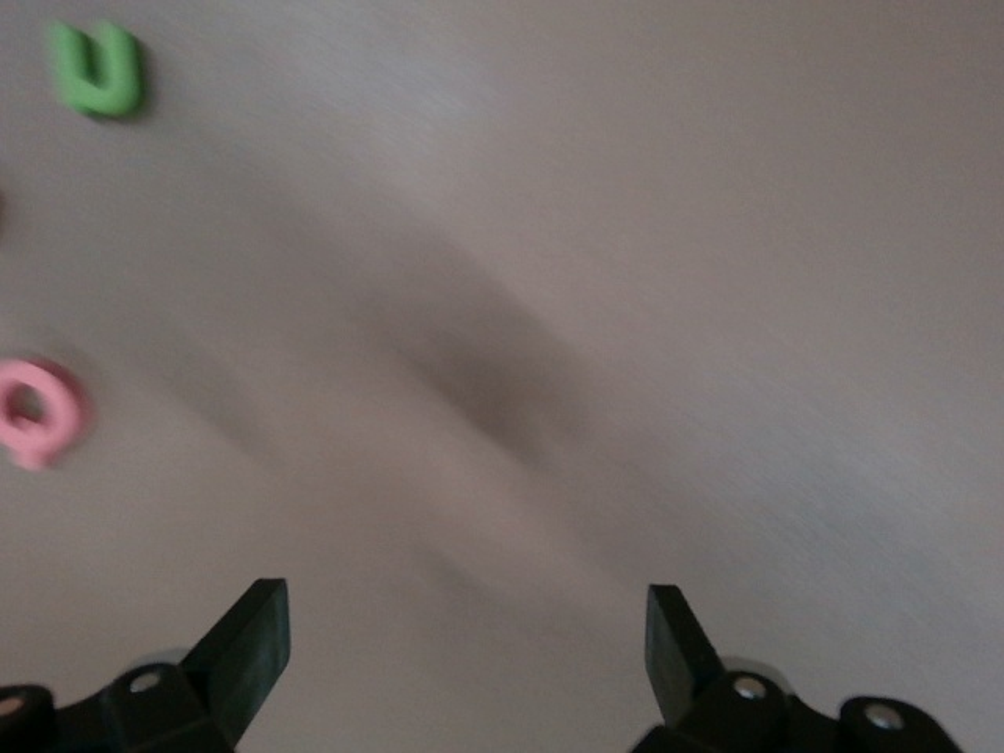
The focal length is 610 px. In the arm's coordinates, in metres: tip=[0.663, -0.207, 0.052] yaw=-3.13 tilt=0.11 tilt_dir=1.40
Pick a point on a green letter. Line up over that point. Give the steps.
Green letter: at (98, 69)
Where the gripper would land: (481, 523)
Gap right in the image ≈ -0.117 m
Gap up in the image ≈ 0.155 m
Image right, in the arm's axes = (cos(yaw), sin(yaw)) = (cos(-3.13), sin(-3.13)) = (-1.000, -0.012)
Image up, in the arm's axes = (-sin(yaw), cos(yaw)) = (0.012, -1.000)
Move = gap right × image right + gap up × image up = -0.117 × (-1.000, -0.012) + 0.155 × (0.012, -1.000) = (0.119, -0.154) m
New position = tip + move = (0.663, -0.207) + (0.119, -0.154) = (0.782, -0.361) m
Distance to move = √(0.119² + (-0.154)²) = 0.195 m
Lined up before moving (within 0.02 m)? 0.195 ≥ 0.02, so no
